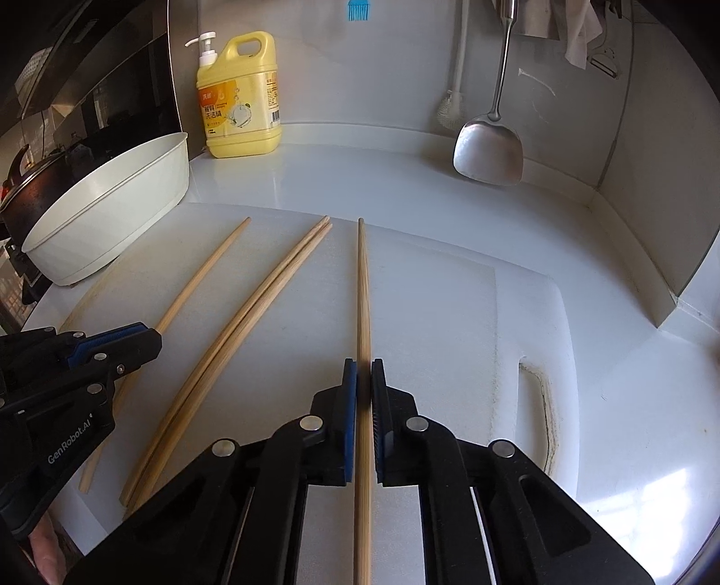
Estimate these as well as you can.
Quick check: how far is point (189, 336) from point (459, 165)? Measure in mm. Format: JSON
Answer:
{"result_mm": 345}
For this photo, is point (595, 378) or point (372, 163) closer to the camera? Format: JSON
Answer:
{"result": "point (595, 378)"}
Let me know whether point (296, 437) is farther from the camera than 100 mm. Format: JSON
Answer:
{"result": false}
